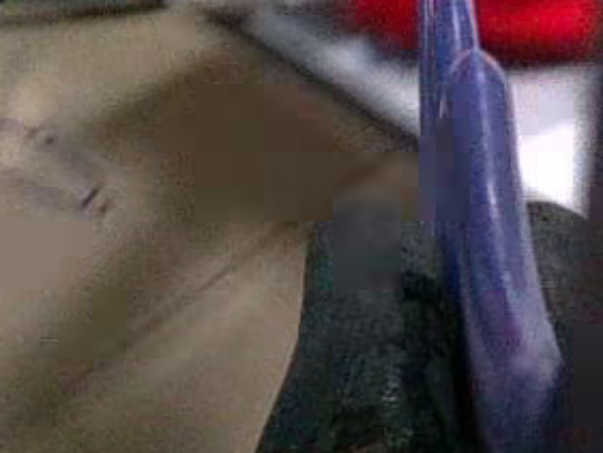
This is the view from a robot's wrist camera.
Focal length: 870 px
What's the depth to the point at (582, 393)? 6.2 cm
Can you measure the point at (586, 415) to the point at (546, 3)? 16.1 cm
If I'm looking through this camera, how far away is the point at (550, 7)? 20.2 cm
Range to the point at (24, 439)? 95.0 cm
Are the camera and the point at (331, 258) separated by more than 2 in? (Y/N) Y
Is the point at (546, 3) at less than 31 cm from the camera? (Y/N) Y
